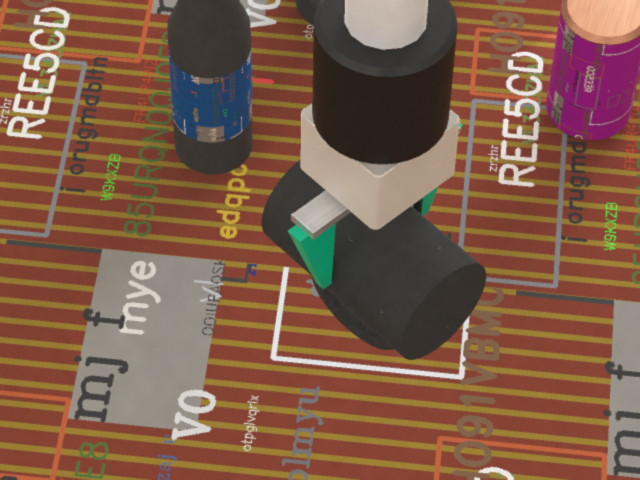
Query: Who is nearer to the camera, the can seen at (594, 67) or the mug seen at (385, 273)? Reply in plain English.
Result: Pretty sure it's the mug.
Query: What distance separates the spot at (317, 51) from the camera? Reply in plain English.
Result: Depth: 1.07 m.
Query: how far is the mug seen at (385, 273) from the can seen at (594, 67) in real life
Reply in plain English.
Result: Estimated: 0.51 m.
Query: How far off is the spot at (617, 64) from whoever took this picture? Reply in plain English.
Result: 1.64 m from the camera.
